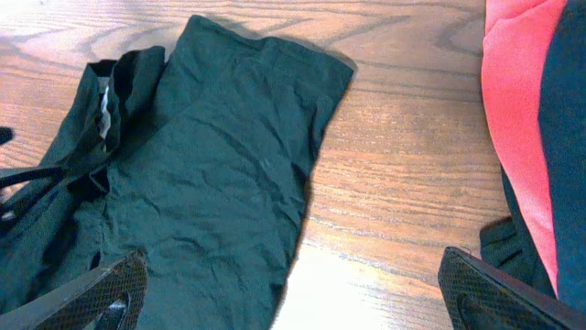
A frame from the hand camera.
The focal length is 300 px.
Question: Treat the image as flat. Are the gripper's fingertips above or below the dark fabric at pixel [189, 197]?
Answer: Below

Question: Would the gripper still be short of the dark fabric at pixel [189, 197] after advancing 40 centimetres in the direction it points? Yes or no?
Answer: No

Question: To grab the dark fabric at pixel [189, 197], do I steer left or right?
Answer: left

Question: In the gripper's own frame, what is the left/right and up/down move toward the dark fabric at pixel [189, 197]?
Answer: Left: 12.4 centimetres; down: 11.7 centimetres

